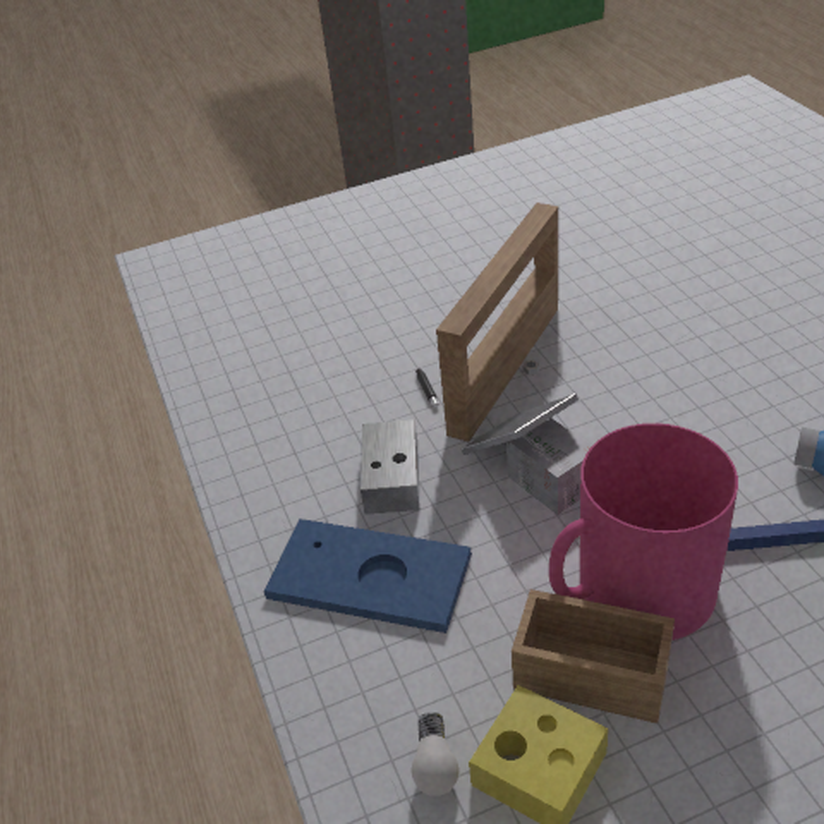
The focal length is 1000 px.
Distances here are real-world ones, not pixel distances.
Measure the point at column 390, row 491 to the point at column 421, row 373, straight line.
0.163 metres
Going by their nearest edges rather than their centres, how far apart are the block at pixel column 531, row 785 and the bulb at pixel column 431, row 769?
0.007 metres
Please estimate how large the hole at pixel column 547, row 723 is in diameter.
0.012 metres
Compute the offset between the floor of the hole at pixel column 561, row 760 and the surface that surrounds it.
0.004 metres
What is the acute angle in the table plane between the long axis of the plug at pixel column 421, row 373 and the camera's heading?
12 deg
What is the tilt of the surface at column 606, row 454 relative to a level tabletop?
90 deg
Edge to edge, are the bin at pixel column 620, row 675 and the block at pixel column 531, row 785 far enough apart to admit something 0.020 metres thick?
No
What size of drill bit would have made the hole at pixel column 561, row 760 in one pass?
0.016 metres
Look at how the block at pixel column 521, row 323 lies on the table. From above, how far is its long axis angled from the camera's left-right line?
62 deg
